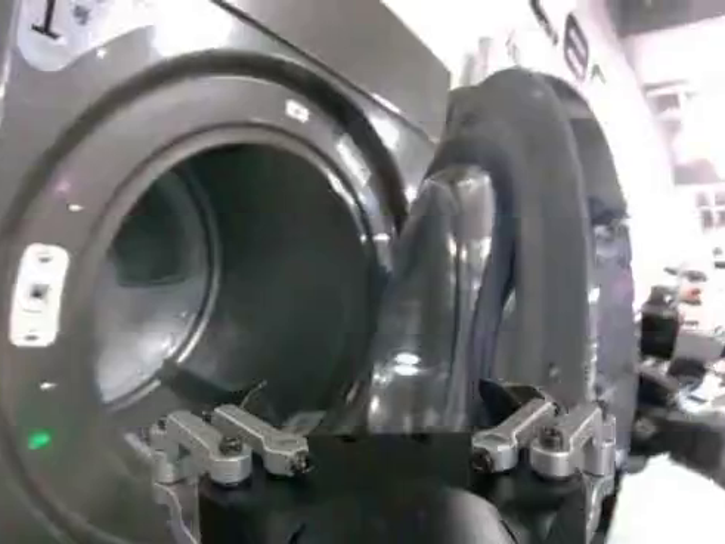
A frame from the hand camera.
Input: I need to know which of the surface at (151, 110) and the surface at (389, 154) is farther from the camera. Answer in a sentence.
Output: From the camera's viewpoint, the farther of the surface at (151, 110) and the surface at (389, 154) is the surface at (389, 154).
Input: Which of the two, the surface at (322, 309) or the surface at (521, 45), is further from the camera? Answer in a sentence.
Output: Of the surface at (322, 309) and the surface at (521, 45), the more remote from the camera is the surface at (521, 45).
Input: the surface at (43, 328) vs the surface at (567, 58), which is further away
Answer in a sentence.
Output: Ranking the surface at (43, 328) and the surface at (567, 58) by depth, the farther comes out as the surface at (567, 58).
